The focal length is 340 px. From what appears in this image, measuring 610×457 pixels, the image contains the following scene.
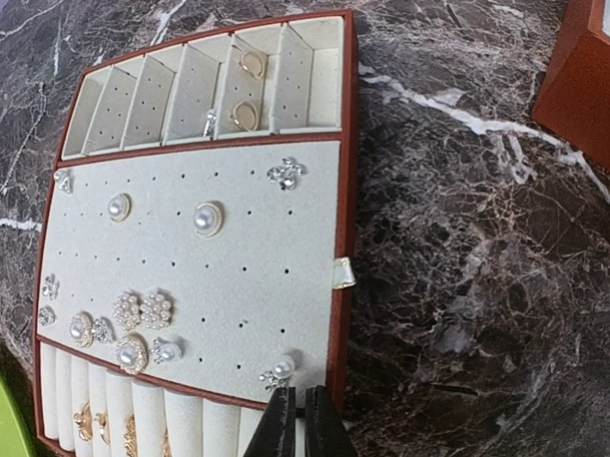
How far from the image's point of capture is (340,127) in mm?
110

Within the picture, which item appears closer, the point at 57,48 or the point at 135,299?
the point at 135,299

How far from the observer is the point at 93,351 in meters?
0.120

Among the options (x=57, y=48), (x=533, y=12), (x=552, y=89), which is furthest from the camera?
(x=57, y=48)

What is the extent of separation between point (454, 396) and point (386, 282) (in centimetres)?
5.1

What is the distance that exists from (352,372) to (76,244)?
0.430 feet

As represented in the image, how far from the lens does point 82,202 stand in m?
0.136

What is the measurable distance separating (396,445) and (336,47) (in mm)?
165

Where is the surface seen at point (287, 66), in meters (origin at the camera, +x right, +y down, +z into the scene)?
(-0.007, -0.064, 0.125)

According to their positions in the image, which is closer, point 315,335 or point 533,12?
point 315,335

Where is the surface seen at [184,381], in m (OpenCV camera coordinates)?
(-0.043, 0.054, 0.108)

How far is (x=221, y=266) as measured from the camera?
112 mm

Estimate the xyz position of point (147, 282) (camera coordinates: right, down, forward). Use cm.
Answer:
(-5.9, 2.1, 11.8)

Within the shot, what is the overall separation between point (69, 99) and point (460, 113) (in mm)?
244

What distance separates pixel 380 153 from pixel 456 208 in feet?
0.119

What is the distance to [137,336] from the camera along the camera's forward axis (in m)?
0.116

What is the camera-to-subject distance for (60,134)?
185mm

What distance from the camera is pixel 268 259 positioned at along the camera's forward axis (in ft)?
0.353

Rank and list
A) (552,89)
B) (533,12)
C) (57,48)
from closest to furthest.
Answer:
(552,89)
(533,12)
(57,48)

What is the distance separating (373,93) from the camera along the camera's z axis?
0.135m

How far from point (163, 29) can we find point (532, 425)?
279mm

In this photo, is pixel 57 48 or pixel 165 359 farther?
pixel 57 48

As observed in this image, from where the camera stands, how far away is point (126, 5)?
0.196 metres
